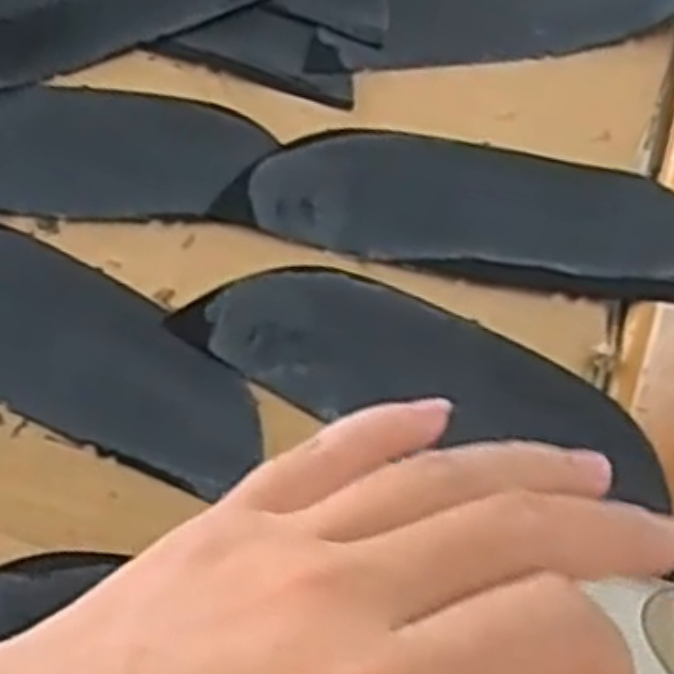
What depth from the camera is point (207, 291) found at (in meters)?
0.337

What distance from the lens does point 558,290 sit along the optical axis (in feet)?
1.132

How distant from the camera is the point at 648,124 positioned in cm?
37.4

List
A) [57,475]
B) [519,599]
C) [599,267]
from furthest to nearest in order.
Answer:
[599,267]
[57,475]
[519,599]

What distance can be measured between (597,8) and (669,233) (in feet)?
0.288

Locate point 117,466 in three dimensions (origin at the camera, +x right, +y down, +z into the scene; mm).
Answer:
(-61, 36, 313)

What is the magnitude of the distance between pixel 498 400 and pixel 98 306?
4.66 inches

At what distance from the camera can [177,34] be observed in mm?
380

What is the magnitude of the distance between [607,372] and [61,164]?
17.6 cm

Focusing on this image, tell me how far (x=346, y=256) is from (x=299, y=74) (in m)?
0.070

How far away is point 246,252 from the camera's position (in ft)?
1.132

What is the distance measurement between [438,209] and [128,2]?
127mm

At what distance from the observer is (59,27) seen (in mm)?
381

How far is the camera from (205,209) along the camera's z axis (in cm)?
35.0

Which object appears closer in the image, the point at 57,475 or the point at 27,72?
the point at 57,475

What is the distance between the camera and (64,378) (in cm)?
32.2

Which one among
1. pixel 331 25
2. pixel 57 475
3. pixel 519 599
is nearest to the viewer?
pixel 519 599

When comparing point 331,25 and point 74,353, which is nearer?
point 74,353

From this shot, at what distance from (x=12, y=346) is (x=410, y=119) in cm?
14.2

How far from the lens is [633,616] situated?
31.0cm

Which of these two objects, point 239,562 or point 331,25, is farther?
point 331,25

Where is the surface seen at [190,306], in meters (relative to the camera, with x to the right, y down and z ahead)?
(-0.043, -0.009, 0.334)

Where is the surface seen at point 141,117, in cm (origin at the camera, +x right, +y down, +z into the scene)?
(-6.2, -7.0, 36.7)
